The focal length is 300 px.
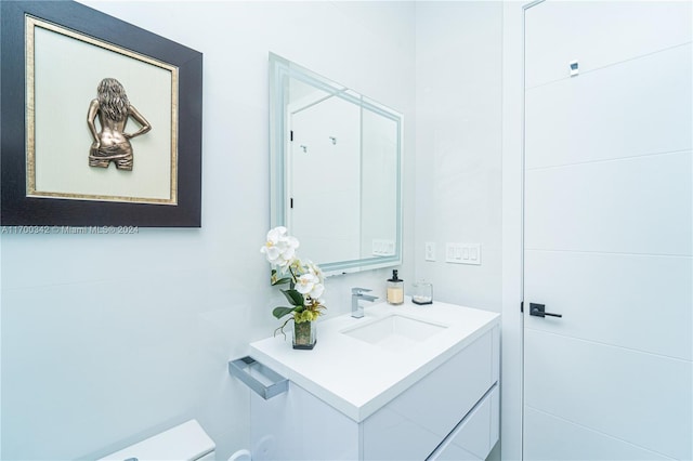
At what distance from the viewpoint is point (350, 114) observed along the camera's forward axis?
1.41m

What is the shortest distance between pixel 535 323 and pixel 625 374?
0.33 m

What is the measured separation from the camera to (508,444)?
4.70 ft

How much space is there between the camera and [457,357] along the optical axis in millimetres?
1081

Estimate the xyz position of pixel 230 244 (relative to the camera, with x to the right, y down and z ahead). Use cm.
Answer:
(-38, 4, 100)

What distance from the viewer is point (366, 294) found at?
1.43 m

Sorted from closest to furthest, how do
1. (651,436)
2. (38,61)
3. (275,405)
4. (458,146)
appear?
(38,61)
(275,405)
(651,436)
(458,146)

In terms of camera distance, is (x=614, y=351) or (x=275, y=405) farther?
(x=614, y=351)

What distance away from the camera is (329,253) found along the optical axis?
51.5 inches

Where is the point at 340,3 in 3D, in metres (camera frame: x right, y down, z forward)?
(-0.03, -1.02, 1.37)

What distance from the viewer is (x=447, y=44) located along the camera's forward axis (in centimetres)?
166

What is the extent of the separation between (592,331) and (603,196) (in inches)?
21.7

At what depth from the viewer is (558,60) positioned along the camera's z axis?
1313 millimetres

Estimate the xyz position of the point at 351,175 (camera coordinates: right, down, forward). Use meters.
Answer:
(0.02, -0.26, 1.44)

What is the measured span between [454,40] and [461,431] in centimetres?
184

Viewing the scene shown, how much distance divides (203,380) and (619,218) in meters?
1.60

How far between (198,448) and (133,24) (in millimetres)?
1125

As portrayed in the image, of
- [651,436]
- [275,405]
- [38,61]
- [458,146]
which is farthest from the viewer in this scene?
[458,146]

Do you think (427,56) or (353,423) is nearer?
(353,423)

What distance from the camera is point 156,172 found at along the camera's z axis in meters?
0.83

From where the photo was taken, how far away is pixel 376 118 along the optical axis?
1.56m

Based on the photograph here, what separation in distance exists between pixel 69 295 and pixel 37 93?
46 centimetres

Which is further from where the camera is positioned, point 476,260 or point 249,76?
point 476,260
